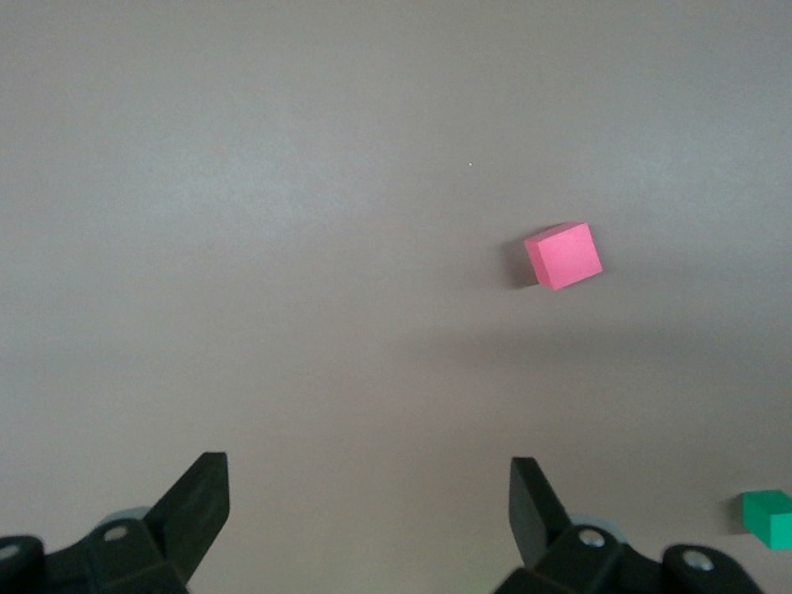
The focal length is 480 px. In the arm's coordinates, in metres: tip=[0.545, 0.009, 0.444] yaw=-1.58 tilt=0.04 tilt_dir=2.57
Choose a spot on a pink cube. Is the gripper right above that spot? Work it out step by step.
Pink cube: pixel (562, 253)
Where the gripper would land: (400, 307)
Gap right in the picture: about 0.184 m
Gap up in the picture: about 0.067 m
Picture right, in the arm's axes = (cos(yaw), sin(yaw)) = (cos(-1.58), sin(-1.58)) = (-0.009, -1.000)
Picture up, in the arm's axes = (-sin(yaw), cos(yaw)) = (1.000, -0.009)
Move = gap right * picture right + gap up * picture up = 0.184 * (-0.009, -1.000) + 0.067 * (1.000, -0.009) = (0.065, -0.185) m
New position = tip + move = (0.545, 0.009) + (0.065, -0.185) = (0.610, -0.176) m
Length of the move = sqrt(0.065^2 + (-0.185)^2) = 0.196 m
Lined up (within 0.02 m)? 0.196 >= 0.02, so no
